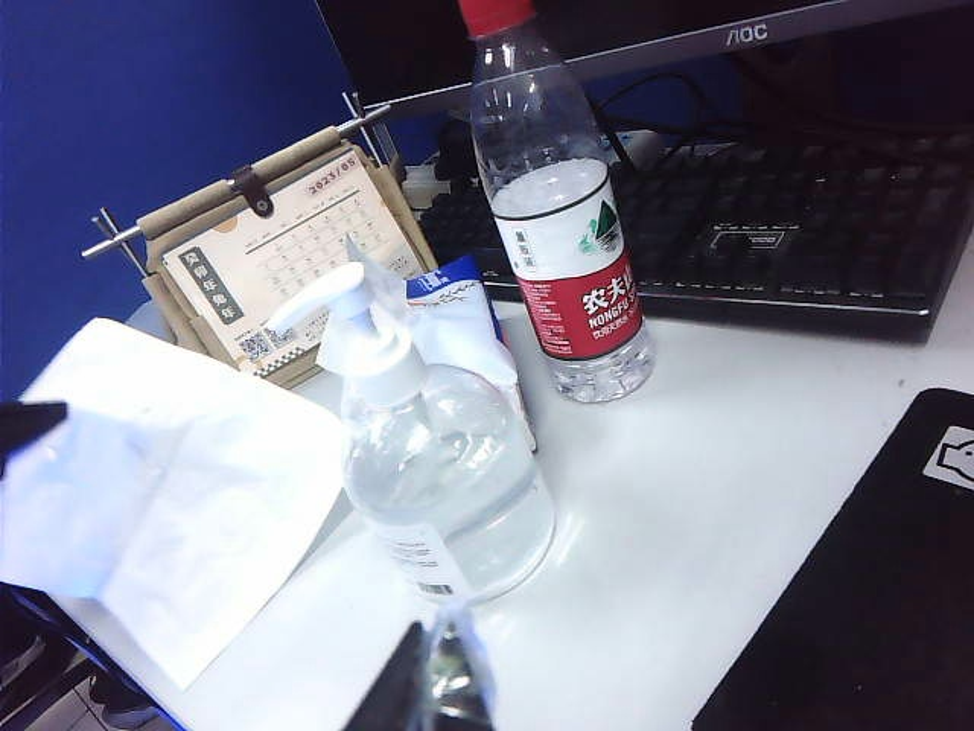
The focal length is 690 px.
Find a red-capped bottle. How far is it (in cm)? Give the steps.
Pixel: (536, 133)
Opposite edges: (493, 210), (609, 181)
Apparent size = sqrt((609 - 493)**2 + (210 - 181)**2) = 120 px
Physical size ~ 5.9 cm
Depth = focal length * physical size / apparent size = 690 * 5.9 / 120 = 33.9 cm
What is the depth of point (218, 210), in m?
0.520
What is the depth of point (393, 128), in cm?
84.4
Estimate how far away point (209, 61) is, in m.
0.695
